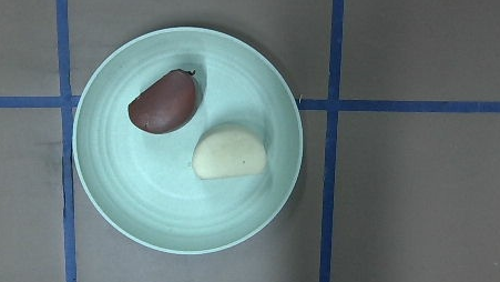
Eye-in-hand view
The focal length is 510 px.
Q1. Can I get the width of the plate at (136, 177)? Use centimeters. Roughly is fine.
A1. 20 cm

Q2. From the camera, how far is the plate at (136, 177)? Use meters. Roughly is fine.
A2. 0.47 m

